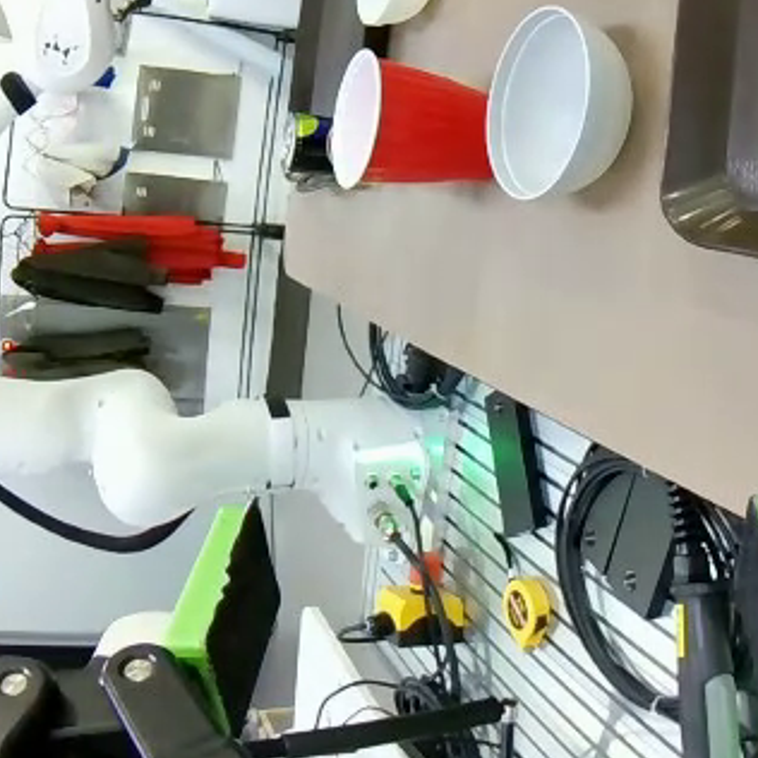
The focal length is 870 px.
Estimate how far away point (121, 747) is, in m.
0.088
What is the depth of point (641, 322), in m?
0.468
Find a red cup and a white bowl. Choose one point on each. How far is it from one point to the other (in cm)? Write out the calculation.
Red cup: pixel (411, 123), depth ~ 56.8 cm
White bowl: pixel (555, 97), depth ~ 54.0 cm
Difference across the image ~ 9.4 cm
Depth difference = 56.8 - 54.0 = 2.8 cm
Total distance = sqrt(difference across the image**2 + depth difference**2) = sqrt(9.4**2 + 2.8**2) = 9.8 cm
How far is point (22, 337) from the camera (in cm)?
387.2
